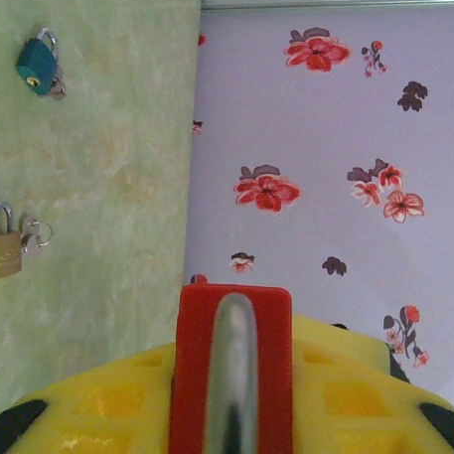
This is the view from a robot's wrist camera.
Operator: To set a cup at the far right of the pair in the image, next to which object should it go, the teal padlock at (38, 65) or the red padlock at (232, 321)?
Robot: the red padlock
Operator: If the camera pans steadily, which direction, left or right, keeps the teal padlock at (38, 65) in view the longest?
Robot: left
Operator: Treated as a south-up map, would the teal padlock at (38, 65) lie to the north of the red padlock at (232, 321)?
Robot: no
Operator: If you moved straight from the lens to each object at the same pace, which trip, to the red padlock at (232, 321) or the teal padlock at (38, 65), would be slower?
Robot: the teal padlock
